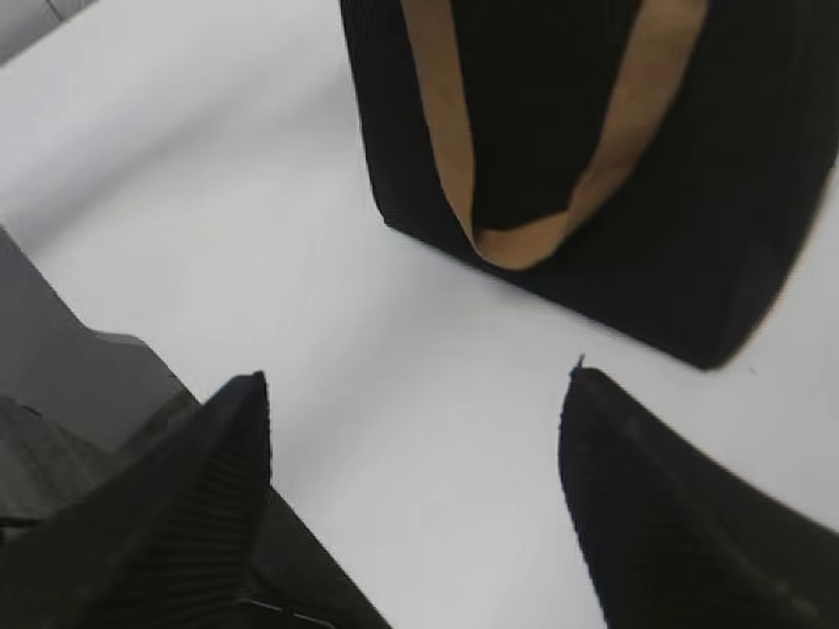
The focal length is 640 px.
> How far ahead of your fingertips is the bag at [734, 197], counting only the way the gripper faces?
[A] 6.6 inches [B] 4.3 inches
A
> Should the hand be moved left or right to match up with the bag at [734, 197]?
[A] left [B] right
B
